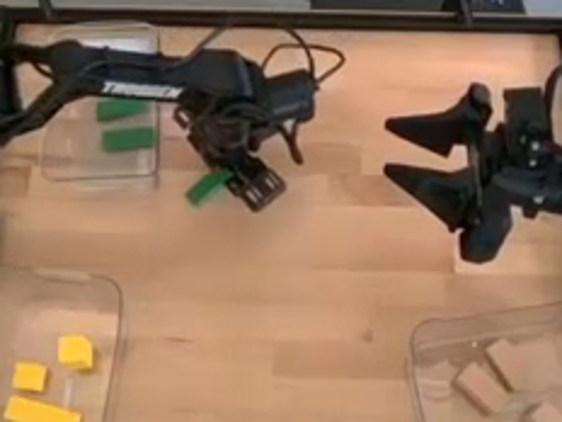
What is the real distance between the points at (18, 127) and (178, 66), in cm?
17.6
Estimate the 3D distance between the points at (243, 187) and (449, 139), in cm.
33.4
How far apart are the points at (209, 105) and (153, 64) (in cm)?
7.8
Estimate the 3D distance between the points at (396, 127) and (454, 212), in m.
0.10
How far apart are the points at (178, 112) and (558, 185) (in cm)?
52.9
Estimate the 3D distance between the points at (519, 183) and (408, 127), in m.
0.11
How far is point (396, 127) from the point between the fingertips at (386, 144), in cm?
3.1
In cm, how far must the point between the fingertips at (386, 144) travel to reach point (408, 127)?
3.6
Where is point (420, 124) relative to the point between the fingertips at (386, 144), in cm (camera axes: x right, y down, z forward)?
3.4, -1.8, 2.1
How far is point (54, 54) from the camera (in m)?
0.75
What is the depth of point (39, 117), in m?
0.74
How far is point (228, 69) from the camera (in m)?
0.85
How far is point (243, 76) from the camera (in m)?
0.85
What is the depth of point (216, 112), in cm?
85.8
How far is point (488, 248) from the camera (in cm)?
62.8
